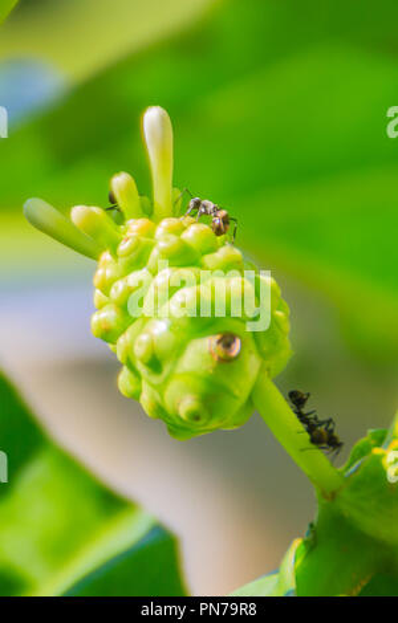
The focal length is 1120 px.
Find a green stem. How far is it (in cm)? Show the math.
Position in the image: (295, 436)
Endpoints: (256, 382), (333, 493)
Apparent span = √((333 - 256)² + (493 - 382)²) = 135 px
Actual span ≈ 1.4 cm
Depth = focal length × actual span / apparent span = 1120 × 1.4 / 135 = 11.6 cm
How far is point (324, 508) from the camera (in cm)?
12.2
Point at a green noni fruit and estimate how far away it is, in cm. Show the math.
Position in the image: (174, 298)
Endpoints: (113, 179), (240, 423)
Apparent span = √((240 - 113)² + (423 - 179)²) = 275 px
Actual span ≈ 2.7 cm
Depth = focal length × actual span / apparent span = 1120 × 2.7 / 275 = 11.0 cm
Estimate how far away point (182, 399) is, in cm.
10.6
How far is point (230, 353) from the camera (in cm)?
10.6
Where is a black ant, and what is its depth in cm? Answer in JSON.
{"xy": [316, 424], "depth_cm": 13.7}
